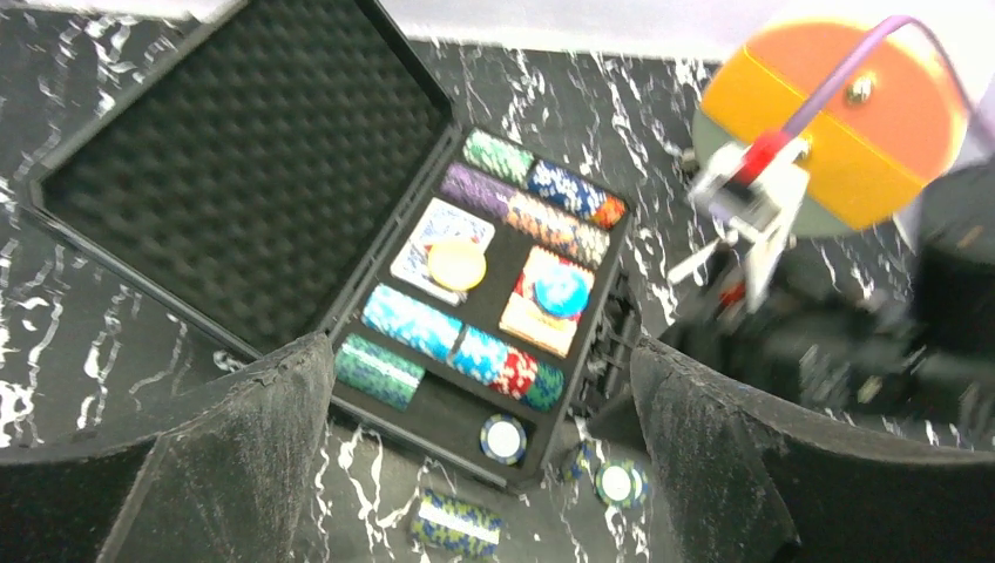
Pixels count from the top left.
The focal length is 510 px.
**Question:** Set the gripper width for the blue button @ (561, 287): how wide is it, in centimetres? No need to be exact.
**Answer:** about 5 cm

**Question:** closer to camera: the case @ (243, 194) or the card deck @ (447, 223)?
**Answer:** the case

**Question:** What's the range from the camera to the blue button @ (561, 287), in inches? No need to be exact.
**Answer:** about 18 in

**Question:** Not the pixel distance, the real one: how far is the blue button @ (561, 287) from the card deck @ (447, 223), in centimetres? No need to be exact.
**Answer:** about 12 cm

